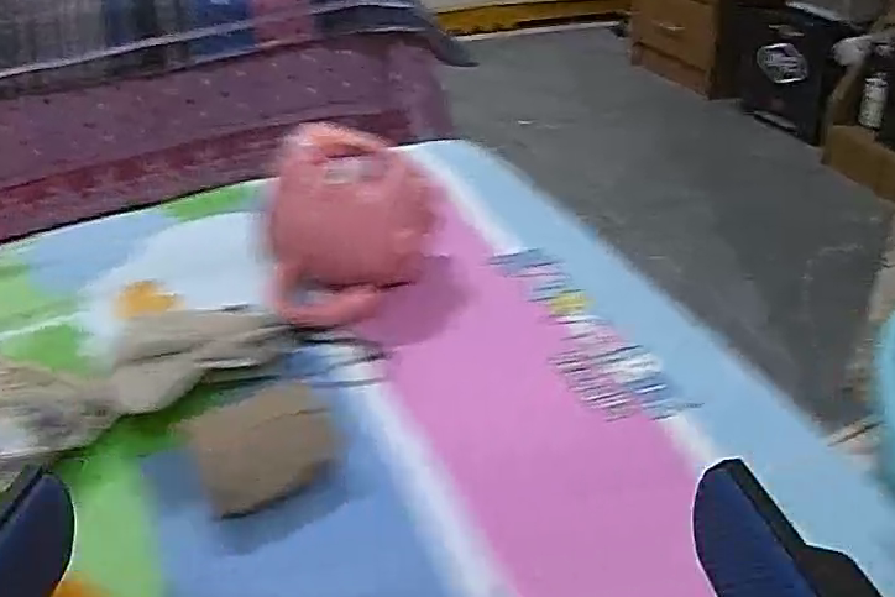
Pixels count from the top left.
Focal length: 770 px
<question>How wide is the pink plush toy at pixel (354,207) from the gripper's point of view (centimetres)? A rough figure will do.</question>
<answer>8 centimetres</answer>
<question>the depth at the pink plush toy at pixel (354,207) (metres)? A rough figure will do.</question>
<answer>0.35 metres</answer>
